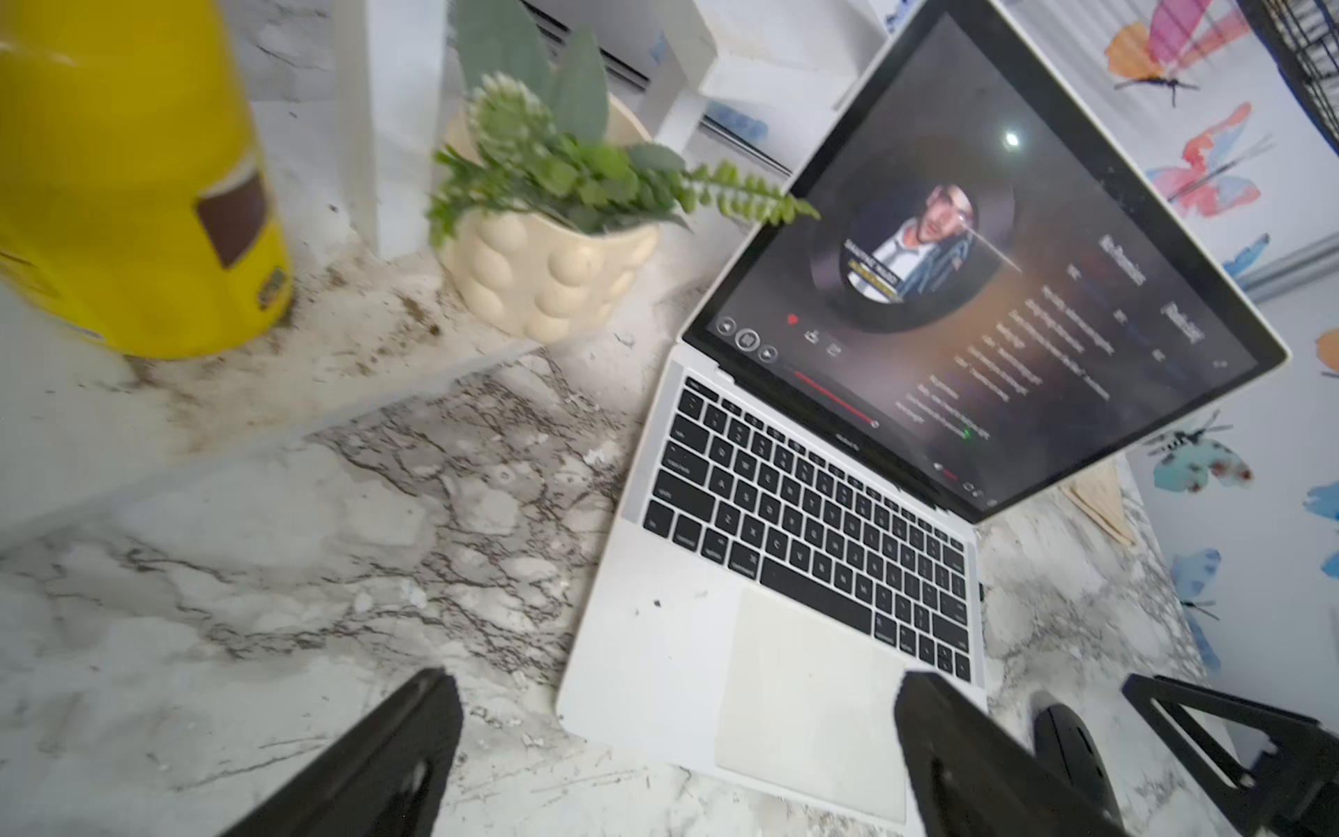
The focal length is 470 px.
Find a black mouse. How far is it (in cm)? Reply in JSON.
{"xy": [1062, 742], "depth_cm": 35.8}
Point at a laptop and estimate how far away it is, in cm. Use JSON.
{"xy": [932, 347], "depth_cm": 28.2}
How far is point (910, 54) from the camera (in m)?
0.200
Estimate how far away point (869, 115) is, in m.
0.216
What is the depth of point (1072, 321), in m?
0.265
